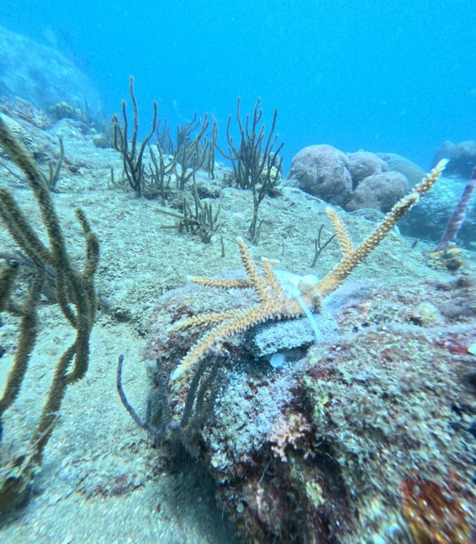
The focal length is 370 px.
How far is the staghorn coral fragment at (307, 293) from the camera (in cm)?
29.9
